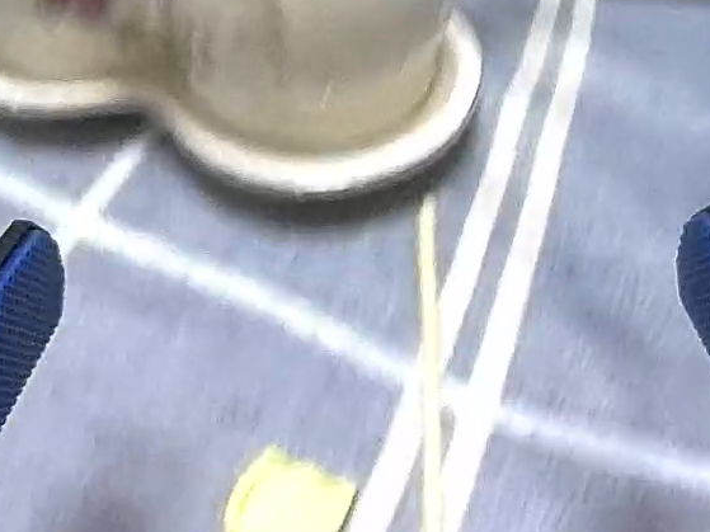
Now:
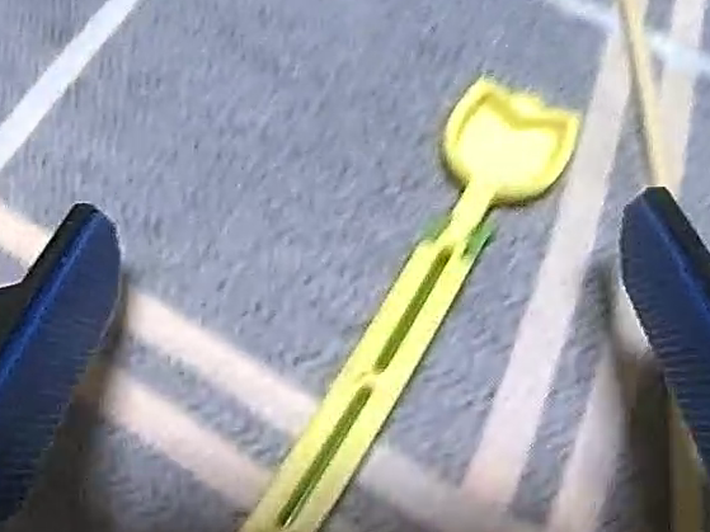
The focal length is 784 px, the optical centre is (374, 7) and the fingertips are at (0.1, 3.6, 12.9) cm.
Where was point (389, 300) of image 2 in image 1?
out of view
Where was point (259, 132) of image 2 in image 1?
[81, 487]
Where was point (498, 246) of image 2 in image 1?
out of view
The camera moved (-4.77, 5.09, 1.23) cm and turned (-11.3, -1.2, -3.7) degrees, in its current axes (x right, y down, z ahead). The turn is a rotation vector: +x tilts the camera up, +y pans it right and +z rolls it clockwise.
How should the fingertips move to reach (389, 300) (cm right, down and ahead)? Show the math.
Same point in image 1: out of view, so can't triangulate
Depth ≈ 12.4 cm
Right of the camera ≈ 0.3 cm
Down from the camera ≈ 4.9 cm
Offset = (right, down, depth) − fingertips = (0.3, 4.9, 12.4) − (0.1, 3.6, 12.9) = (0.2, 1.3, -0.5) cm
Would closing now pinch that exact spot? maybe
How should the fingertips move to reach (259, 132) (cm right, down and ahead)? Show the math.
Same point in image 1: (81, 487)
Lens distortion: too large to triangulate
Depth ≈ 15.4 cm
Right of the camera = (x − centre x) × depth ÷ focal length = (259 − 374) × 15.4 ÷ 784 = -2.3 cm
Down from the camera = (y − centre y) × depth ÷ focal length = (132 − 7) × 15.4 ÷ 784 = 2.5 cm
Offset = (right, down, depth) − fingertips = (-2.3, 2.5, 15.4) − (0.1, 3.6, 12.9) = (-2.4, -1.1, 2.5) cm
Would closing now pinch that exact spot? no
